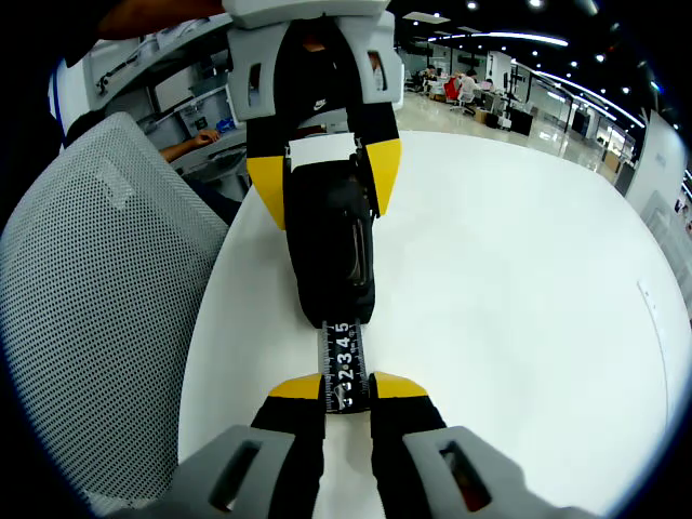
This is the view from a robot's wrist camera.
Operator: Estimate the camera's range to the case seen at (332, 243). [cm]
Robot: About 11.0 centimeters.
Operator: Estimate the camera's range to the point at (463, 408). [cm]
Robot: About 10.6 centimeters.
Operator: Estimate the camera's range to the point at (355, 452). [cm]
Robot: About 9.6 centimeters.
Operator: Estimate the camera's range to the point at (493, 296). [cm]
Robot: About 15.4 centimeters.
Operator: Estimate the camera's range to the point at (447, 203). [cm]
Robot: About 23.3 centimeters.
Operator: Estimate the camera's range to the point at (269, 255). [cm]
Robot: About 19.7 centimeters.
